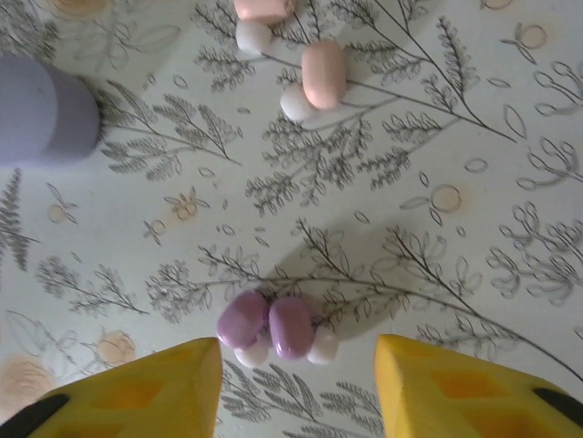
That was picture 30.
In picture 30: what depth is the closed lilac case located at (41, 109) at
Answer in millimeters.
124
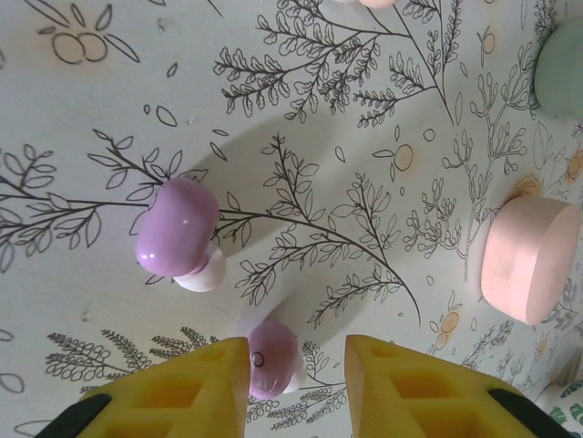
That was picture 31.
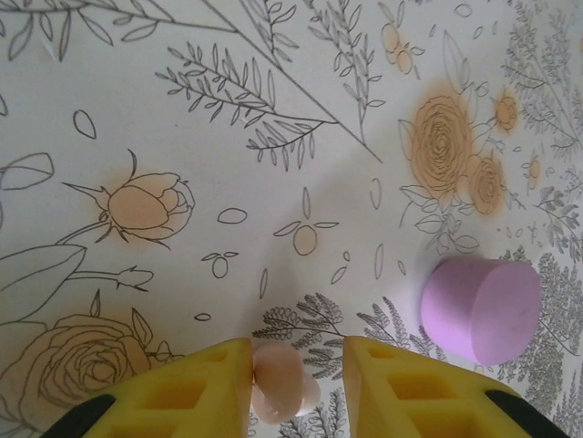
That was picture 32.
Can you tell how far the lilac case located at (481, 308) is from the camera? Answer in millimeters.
126
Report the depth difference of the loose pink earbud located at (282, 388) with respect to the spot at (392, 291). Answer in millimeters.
-43
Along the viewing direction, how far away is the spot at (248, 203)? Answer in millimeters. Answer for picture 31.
93
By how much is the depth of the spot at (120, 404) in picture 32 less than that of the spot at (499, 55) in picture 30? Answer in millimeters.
49
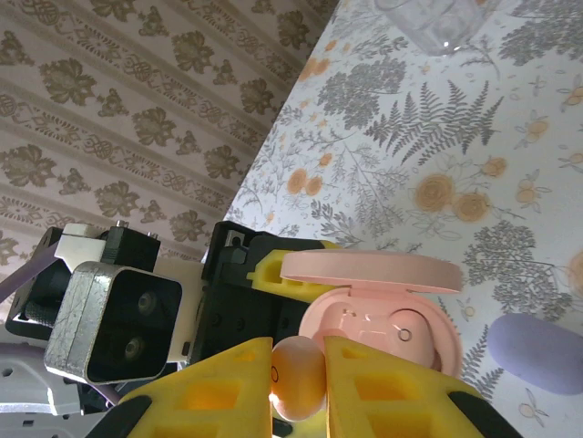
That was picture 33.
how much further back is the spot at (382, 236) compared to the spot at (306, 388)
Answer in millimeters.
288
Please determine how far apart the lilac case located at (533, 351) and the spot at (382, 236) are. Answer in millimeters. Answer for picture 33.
174
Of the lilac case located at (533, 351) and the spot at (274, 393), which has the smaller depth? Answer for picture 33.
spot at (274, 393)
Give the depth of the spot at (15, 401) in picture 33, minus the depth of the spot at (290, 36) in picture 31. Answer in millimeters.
153
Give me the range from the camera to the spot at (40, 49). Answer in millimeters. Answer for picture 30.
154
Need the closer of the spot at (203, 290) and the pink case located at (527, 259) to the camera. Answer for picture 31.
spot at (203, 290)
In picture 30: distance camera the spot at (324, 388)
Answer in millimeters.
129
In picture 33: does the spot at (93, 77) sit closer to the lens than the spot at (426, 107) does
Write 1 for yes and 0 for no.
0
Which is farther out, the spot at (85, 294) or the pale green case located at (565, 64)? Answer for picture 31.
pale green case located at (565, 64)
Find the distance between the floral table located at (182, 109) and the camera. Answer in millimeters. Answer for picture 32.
86
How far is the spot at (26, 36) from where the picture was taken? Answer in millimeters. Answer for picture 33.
483
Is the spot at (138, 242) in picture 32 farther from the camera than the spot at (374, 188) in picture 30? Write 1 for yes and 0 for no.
0
